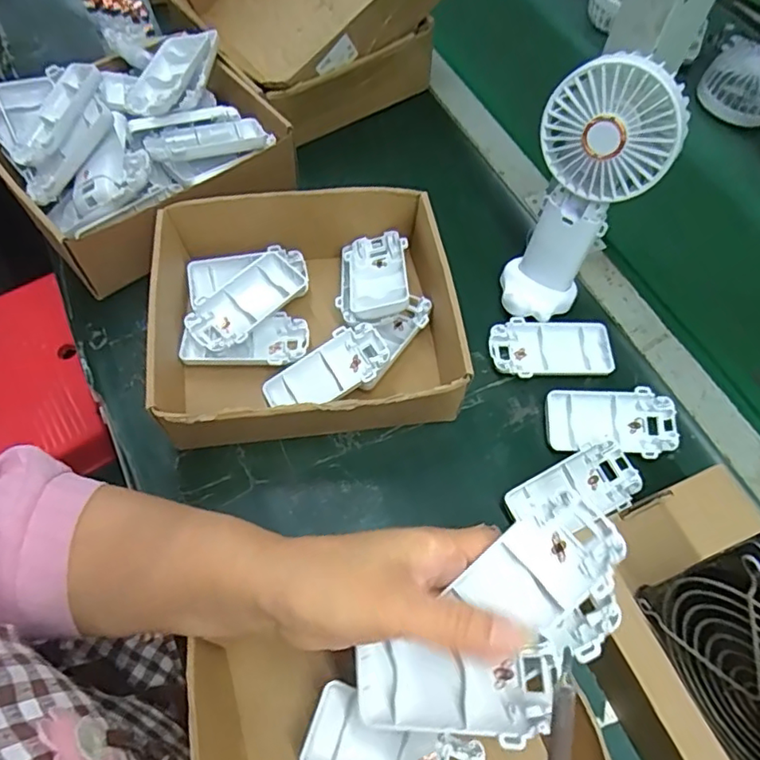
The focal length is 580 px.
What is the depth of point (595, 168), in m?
0.374
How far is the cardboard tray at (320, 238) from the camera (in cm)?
43.6
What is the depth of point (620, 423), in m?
0.422
